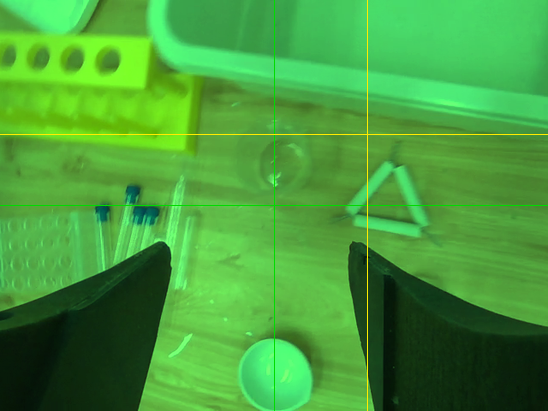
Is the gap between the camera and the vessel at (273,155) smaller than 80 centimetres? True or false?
True.
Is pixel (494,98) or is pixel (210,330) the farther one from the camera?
Pixel (210,330).
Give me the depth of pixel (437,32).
About 31.2 centimetres.
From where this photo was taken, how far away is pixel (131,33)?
About 37.4 centimetres.
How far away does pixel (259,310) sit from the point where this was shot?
About 34.6 centimetres.
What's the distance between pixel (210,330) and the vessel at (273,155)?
About 17.7 centimetres.
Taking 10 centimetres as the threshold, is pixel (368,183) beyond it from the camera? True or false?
True.
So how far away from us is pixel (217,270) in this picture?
About 35.4 centimetres.
